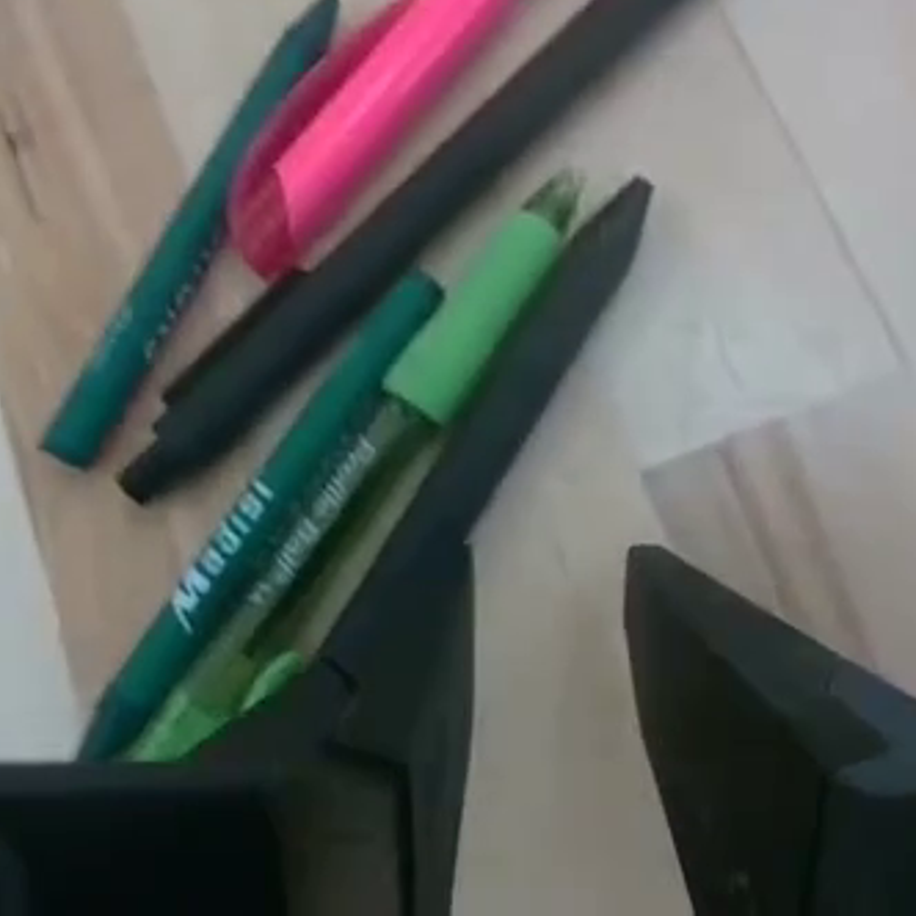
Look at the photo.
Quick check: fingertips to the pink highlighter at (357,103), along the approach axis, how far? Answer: 5.2 centimetres
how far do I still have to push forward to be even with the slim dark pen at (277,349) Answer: 3.6 centimetres
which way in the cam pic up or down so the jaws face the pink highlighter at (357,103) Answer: up
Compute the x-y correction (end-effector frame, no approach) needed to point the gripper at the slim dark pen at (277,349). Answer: left 3.9 centimetres, then up 1.9 centimetres
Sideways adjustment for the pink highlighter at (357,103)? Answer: left 2.8 centimetres
